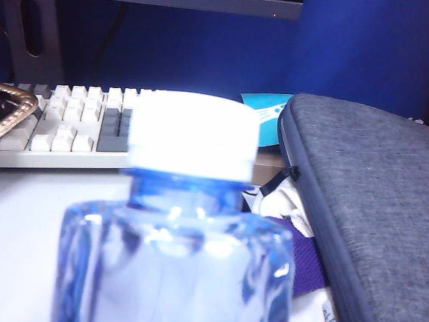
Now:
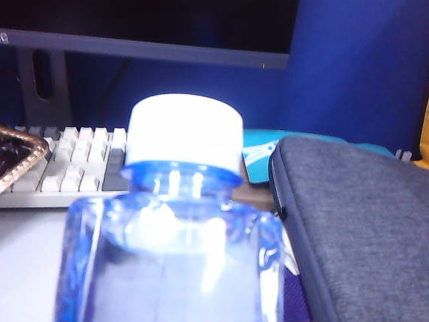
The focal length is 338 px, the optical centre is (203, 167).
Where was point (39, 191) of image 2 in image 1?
[28, 150]
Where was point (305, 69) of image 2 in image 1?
[316, 27]
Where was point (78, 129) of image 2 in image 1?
[71, 87]
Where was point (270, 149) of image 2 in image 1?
[277, 111]
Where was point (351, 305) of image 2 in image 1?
[375, 268]
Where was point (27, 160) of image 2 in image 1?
[14, 115]
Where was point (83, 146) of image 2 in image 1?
[75, 105]
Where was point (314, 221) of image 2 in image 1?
[330, 180]
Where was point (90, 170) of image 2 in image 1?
[84, 130]
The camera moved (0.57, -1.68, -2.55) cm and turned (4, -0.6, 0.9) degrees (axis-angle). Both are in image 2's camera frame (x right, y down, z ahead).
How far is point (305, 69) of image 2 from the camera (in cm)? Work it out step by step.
Match in image 1: (316, 27)
Lens distortion: small
With the camera's turn undone = (316, 27) rotated by (-4, 0.6, -0.9) degrees = (315, 52)
Disparity in y = 52 - 69 = -17 px
Pixels from centre = 52 - 167 = -115 px
Depth = (focal length * move down - pixels from centre * move ahead) / disparity = (338 * (-1.68) - (-115) * (-2.55)) / (-17) = (-567.84 - 293.25) / (-17) = -861.09 / (-17) = 50.7 cm
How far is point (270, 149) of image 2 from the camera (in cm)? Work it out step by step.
Match in image 1: (277, 111)
Lens distortion: small
With the camera's turn undone = (277, 111) rotated by (-4, 0.6, -0.9) degrees = (279, 134)
Disparity in y = 134 - 149 = -15 px
Pixels from centre = 134 - 167 = -33 px
Depth = (focal length * move down - pixels from centre * move ahead) / disparity = (338 * (-1.68) - (-33) * (-2.55)) / (-15) = (-567.84 - 84.15) / (-15) = -651.99 / (-15) = 43.5 cm
